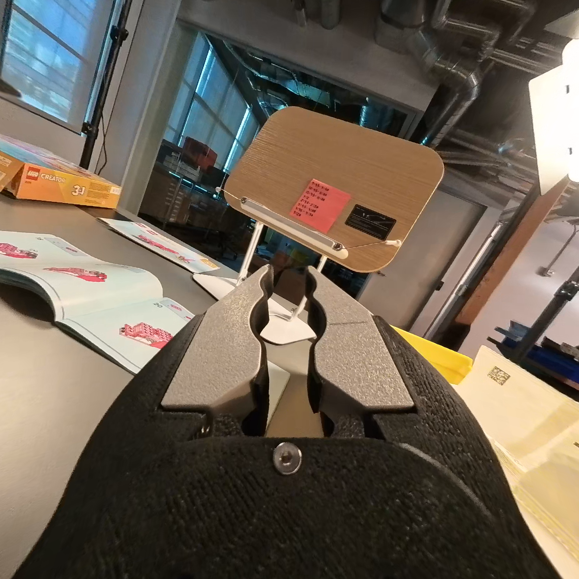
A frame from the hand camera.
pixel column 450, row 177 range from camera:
346cm
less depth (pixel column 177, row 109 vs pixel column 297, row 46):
Pixel column 297, row 46
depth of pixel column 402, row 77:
235cm
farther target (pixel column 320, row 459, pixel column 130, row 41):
Pixel column 130, row 41
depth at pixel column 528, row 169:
249cm
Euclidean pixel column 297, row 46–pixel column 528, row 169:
270cm
